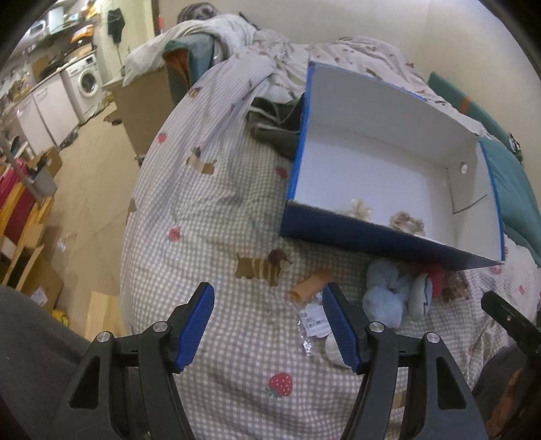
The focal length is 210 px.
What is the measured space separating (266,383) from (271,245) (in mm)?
157

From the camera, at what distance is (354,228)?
179 mm

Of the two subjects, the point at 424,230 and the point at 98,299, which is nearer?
the point at 424,230

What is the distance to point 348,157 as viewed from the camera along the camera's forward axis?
31.3cm

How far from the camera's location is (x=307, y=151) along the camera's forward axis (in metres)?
0.32

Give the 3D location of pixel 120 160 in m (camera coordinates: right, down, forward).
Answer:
(-0.990, -0.470, 1.081)

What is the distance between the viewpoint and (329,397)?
0.484 feet

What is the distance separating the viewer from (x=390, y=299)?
0.600 feet

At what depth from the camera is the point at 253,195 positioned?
307mm

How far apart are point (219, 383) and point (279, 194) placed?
25.4cm

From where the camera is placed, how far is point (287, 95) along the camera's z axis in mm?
508

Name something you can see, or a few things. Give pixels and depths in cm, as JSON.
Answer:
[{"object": "beige scrunchie", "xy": [405, 221], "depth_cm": 27.3}, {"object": "fluffy light-blue toy", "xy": [385, 294], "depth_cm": 18.5}, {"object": "cream scrunchie", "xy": [360, 208], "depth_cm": 25.5}, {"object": "orange tube", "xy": [311, 285], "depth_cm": 22.5}, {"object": "plastic packet", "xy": [314, 320], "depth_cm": 19.5}]

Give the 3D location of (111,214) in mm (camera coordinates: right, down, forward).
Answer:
(-829, -85, 869)

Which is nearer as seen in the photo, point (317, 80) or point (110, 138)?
point (317, 80)

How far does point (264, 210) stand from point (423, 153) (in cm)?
33.3

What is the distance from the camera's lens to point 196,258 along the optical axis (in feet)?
0.80

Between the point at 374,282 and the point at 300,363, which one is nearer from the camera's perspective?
the point at 300,363

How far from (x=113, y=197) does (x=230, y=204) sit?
103.8 centimetres
